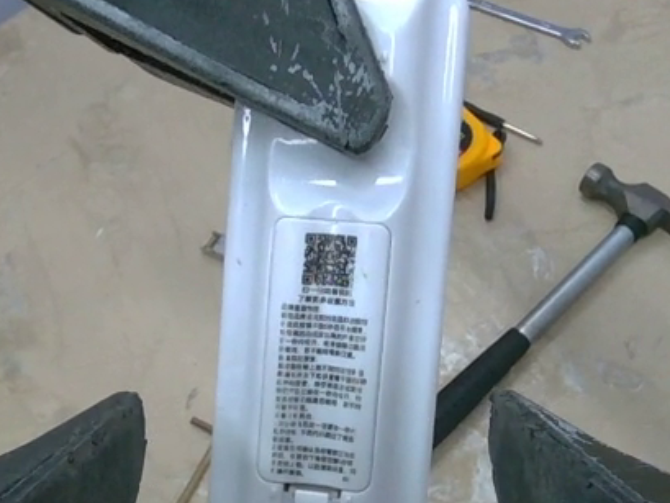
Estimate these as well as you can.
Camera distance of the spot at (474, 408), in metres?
0.363 m
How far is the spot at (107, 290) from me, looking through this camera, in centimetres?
44.9 cm
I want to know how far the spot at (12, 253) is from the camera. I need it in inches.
19.0 in
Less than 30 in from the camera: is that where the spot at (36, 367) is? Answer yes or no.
yes
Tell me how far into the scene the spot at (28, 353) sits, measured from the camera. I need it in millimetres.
434 mm
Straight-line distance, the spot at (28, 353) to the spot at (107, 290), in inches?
2.4 in
